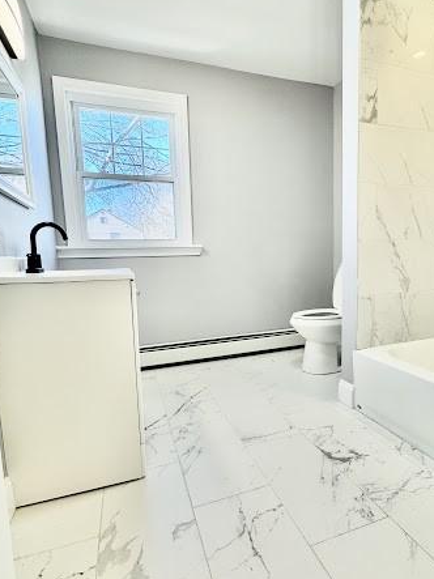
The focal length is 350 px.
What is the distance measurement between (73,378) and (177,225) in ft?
5.56

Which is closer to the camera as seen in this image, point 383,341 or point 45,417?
point 45,417

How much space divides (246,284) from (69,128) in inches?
65.6

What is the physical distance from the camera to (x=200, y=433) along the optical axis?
171cm

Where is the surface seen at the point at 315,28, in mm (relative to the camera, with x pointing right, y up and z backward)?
(655, 1702, -2281)

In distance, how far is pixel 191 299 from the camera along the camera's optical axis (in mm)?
2810

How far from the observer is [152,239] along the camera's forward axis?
8.91 feet

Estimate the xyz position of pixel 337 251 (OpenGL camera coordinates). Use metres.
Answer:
(1.10, 0.34, -3.07)

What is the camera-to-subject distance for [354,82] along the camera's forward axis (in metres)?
1.72

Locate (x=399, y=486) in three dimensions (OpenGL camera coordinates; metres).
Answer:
(0.67, -0.72, -1.20)

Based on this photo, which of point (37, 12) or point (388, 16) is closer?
point (388, 16)

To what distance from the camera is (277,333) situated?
2.96 metres

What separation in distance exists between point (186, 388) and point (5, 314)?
129 centimetres

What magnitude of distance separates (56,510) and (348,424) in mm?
1285

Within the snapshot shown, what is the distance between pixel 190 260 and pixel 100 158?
954 mm

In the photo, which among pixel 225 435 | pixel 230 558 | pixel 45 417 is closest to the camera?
pixel 230 558

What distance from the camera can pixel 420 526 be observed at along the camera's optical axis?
1015mm

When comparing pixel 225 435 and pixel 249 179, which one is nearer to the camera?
pixel 225 435

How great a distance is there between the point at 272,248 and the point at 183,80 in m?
1.43

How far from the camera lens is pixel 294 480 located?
4.21 feet

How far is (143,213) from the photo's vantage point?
2729mm

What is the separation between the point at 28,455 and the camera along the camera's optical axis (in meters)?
1.29

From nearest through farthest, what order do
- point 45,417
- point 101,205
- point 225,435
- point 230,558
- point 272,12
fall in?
point 230,558 → point 45,417 → point 225,435 → point 272,12 → point 101,205
